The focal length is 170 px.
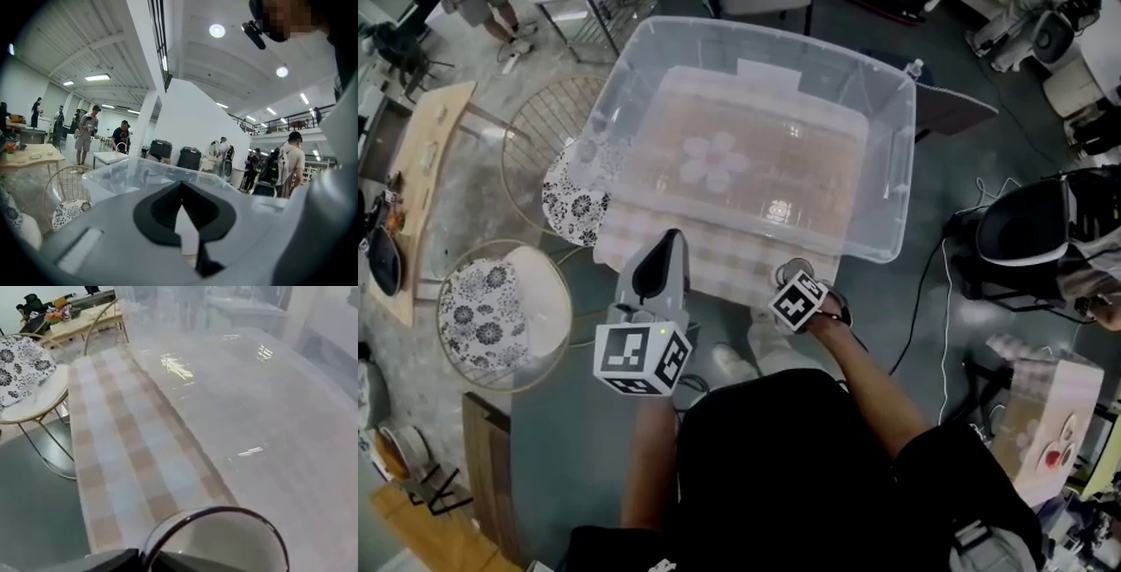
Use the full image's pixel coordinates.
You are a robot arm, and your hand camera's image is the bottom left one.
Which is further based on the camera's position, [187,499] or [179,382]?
[179,382]

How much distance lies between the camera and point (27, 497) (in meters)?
0.769

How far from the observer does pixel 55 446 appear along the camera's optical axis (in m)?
1.030

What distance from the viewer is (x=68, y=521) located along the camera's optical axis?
0.734 metres

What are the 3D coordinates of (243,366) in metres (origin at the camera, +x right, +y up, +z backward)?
(0.148, 0.145, -0.402)

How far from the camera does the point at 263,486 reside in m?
0.213

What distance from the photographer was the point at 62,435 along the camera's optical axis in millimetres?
1112

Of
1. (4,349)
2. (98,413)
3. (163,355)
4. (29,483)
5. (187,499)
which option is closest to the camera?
(187,499)

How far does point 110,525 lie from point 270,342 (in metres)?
0.645

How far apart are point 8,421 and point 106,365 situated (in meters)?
0.523

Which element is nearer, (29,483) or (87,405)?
(87,405)

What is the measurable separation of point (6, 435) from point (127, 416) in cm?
226.6

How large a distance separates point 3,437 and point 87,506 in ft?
7.616

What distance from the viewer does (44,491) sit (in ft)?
2.665

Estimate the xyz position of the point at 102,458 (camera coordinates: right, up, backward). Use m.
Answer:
(-0.106, -0.038, -0.222)

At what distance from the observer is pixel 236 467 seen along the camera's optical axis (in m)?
0.229

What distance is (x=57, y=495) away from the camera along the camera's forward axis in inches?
31.89
